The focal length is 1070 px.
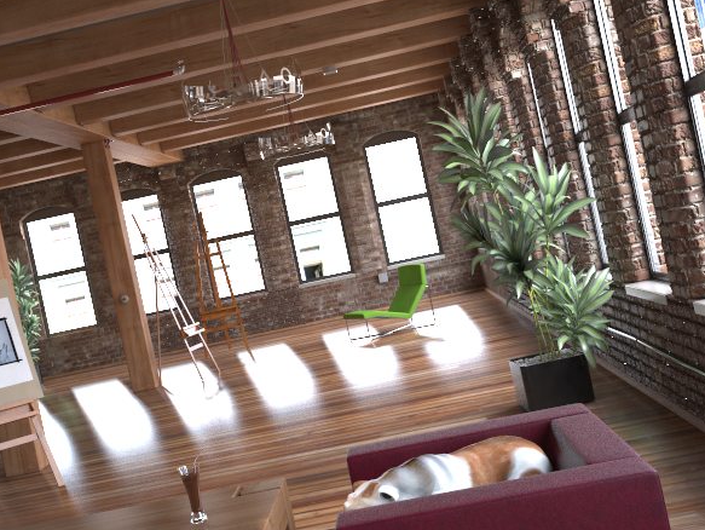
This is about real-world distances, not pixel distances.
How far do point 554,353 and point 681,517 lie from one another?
2.91m

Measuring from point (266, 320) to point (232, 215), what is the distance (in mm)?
1832

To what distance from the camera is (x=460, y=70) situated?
41.6 ft

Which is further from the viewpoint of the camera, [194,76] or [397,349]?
[397,349]

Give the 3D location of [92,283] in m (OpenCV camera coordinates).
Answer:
(-4.38, 0.32, 17.84)

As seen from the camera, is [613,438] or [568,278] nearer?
[613,438]

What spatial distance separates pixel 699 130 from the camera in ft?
17.1

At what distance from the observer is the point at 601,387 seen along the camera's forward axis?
7.27 meters

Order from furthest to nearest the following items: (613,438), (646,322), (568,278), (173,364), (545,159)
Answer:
(173,364) → (545,159) → (568,278) → (646,322) → (613,438)

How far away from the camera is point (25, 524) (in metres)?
6.61

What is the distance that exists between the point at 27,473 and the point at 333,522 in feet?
13.7

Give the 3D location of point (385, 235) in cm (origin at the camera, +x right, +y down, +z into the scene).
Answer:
(53, -49, 1777)

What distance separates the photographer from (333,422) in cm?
801

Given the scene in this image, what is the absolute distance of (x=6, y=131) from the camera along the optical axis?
34.8 feet

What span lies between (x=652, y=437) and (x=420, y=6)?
530 cm

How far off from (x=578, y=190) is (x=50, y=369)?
12.0 meters

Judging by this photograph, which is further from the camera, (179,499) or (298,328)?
(298,328)

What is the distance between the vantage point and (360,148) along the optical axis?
57.5 feet

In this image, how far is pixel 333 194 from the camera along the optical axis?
17786 mm

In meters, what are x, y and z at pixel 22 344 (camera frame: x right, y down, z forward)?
(-2.46, 0.59, 7.86)

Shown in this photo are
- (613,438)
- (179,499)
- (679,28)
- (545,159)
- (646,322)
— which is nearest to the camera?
(613,438)

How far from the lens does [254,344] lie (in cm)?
1625

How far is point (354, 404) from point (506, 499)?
19.1 feet
